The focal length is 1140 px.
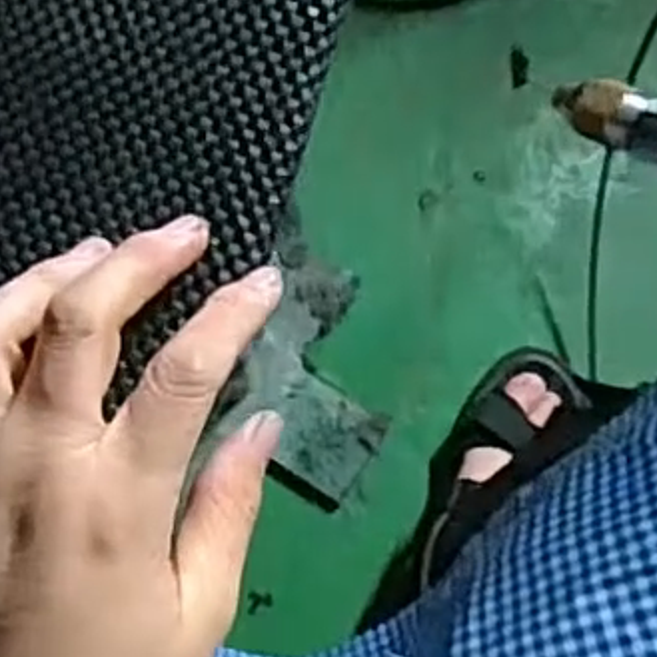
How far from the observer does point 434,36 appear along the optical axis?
42.97 inches

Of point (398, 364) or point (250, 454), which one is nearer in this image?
point (250, 454)

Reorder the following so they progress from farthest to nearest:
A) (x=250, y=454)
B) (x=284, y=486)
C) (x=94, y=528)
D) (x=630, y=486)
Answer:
(x=284, y=486) → (x=630, y=486) → (x=250, y=454) → (x=94, y=528)

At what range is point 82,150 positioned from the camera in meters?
0.33

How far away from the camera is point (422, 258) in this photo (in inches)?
40.86

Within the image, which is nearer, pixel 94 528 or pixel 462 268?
pixel 94 528

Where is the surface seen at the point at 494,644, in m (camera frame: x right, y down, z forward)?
(0.076, 0.147, 0.549)

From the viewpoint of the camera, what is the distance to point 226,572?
30.9 cm

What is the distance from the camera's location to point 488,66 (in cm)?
107.9

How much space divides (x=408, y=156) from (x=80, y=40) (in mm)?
736

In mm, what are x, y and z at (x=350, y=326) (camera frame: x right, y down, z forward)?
(19, -2, 1016)

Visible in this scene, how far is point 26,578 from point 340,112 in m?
0.82

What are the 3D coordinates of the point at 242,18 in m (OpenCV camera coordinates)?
(-0.025, -0.092, 0.333)

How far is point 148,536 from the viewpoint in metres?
0.28

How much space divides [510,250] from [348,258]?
0.14 metres

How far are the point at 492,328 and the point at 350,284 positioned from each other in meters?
0.13

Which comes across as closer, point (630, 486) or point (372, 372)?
point (630, 486)

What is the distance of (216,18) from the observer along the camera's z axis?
333 mm

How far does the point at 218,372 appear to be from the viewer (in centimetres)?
29.0

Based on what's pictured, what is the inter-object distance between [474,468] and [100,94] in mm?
620

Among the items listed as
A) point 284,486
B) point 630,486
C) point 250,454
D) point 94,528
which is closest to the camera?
point 94,528

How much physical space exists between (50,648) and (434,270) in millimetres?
791

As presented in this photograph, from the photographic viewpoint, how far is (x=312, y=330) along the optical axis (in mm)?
999
